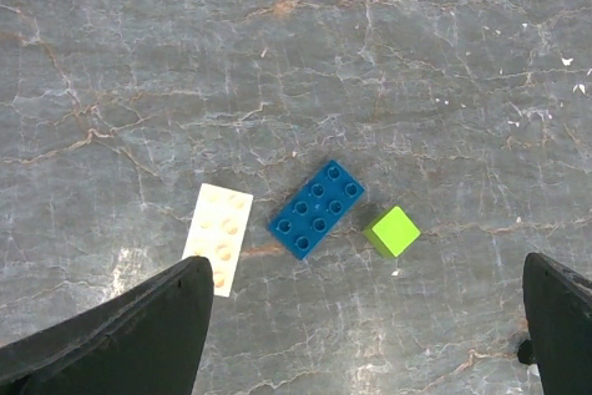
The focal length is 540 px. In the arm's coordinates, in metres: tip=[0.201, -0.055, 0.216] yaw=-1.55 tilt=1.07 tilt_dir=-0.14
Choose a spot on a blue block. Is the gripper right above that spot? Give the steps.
Blue block: pixel (307, 218)
Where the gripper would land: (275, 282)
Offset right in the image ≈ 0.019 m
Offset up in the image ≈ 0.042 m
Image right, in the arm's axes = (cos(yaw), sin(yaw)) = (cos(-1.55), sin(-1.55)) = (0.021, -1.000)
Image up, in the arm's axes = (-sin(yaw), cos(yaw)) = (1.000, 0.021)
Move = offset right * image right + offset up * image up = 0.019 * (0.021, -1.000) + 0.042 * (1.000, 0.021) = (0.042, -0.018) m
Goal = tip + move = (0.201, -0.055) + (0.042, -0.018) = (0.243, -0.073) m
Length of the move = sqrt(0.042^2 + (-0.018)^2) = 0.046 m
Lined up (within 0.02 m)? 0.046 >= 0.02, so no
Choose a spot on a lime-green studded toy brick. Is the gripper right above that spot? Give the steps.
Lime-green studded toy brick: pixel (391, 233)
Where the gripper would land: (275, 282)
Offset right in the image ≈ 0.072 m
Offset up in the image ≈ 0.032 m
Image right, in the arm's axes = (cos(yaw), sin(yaw)) = (cos(-1.55), sin(-1.55)) = (0.021, -1.000)
Image up, in the arm's axes = (-sin(yaw), cos(yaw)) = (1.000, 0.021)
Move = offset right * image right + offset up * image up = 0.072 * (0.021, -1.000) + 0.032 * (1.000, 0.021) = (0.034, -0.071) m
Goal = tip + move = (0.201, -0.055) + (0.034, -0.071) = (0.235, -0.126) m
Length of the move = sqrt(0.034^2 + (-0.071)^2) = 0.079 m
Lined up (within 0.02 m)? 0.079 >= 0.02, so no
